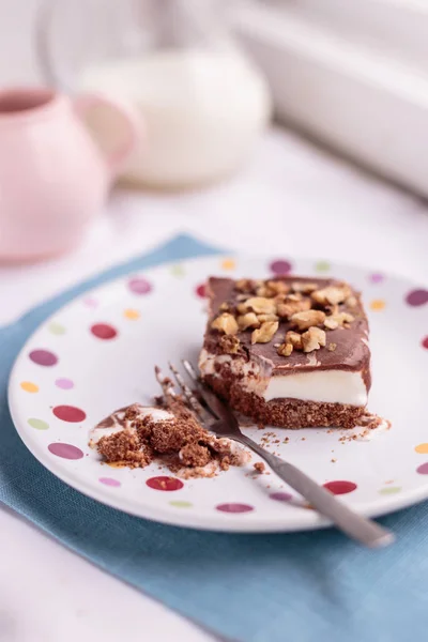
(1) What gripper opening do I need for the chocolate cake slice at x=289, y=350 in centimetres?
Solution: 7.9cm.
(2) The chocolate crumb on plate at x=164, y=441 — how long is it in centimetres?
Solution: 7.5cm.
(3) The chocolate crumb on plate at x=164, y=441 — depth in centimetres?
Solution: 59.2cm.
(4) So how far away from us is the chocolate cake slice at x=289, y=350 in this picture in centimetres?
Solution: 61.8cm.
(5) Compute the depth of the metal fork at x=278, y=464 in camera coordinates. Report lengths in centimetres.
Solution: 57.1cm.
